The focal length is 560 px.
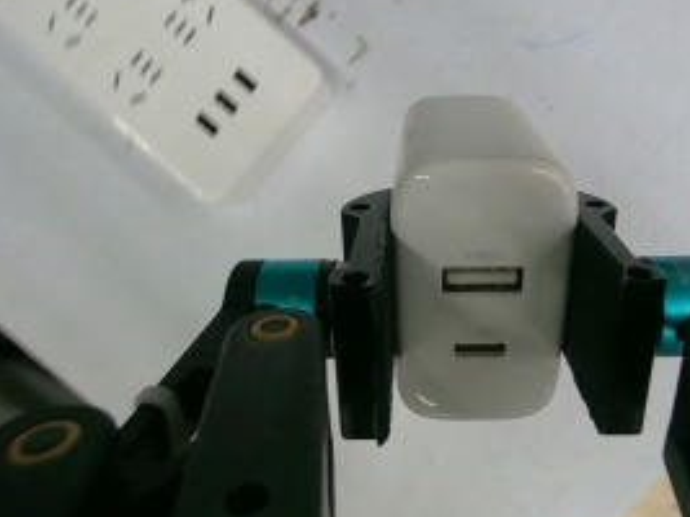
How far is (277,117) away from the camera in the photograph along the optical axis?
276 mm

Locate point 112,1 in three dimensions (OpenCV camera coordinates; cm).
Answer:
(-11.1, -12.5, 28.2)

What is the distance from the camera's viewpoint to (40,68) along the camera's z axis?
31.8 cm

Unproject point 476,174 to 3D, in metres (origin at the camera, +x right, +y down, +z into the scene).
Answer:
(0.022, -0.014, 0.092)

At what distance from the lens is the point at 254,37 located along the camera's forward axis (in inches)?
10.83

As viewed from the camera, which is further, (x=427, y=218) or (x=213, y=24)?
(x=213, y=24)

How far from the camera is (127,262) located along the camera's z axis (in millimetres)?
321

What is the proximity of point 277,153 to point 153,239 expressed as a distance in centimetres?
8.4

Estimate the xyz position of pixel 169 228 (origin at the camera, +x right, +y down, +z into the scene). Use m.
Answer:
(-0.093, -0.016, 0.317)

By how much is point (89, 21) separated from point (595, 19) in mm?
257

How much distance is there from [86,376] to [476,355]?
27.8 cm

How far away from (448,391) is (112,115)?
239 millimetres

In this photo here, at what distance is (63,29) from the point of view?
0.939 feet

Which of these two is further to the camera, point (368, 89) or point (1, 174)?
point (1, 174)

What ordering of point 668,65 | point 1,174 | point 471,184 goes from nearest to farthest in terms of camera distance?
point 471,184
point 668,65
point 1,174

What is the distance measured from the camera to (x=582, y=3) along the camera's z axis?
28.1 centimetres

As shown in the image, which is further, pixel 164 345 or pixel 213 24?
pixel 164 345

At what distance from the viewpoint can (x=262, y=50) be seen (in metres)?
0.275

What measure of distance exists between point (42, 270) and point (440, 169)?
0.294 meters

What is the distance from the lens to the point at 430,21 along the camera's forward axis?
292 mm

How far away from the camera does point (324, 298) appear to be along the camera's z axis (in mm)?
91

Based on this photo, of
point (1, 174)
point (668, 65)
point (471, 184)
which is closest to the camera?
point (471, 184)

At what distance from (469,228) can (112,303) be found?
0.892 feet
